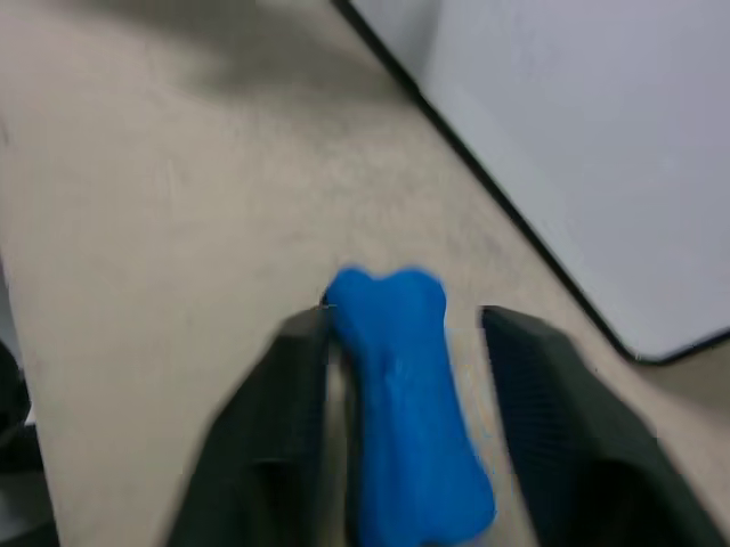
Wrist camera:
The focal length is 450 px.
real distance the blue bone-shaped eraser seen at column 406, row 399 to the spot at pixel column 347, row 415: 0.017 m.
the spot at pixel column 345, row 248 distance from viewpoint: 0.180 m.
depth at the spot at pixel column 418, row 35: 0.239 m.
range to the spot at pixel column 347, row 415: 0.124 m.
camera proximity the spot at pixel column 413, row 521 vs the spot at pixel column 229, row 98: The spot at pixel column 413, row 521.
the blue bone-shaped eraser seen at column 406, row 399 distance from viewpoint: 0.126 m.
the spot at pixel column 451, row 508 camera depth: 0.111 m.
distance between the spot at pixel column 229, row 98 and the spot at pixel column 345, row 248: 0.088 m.
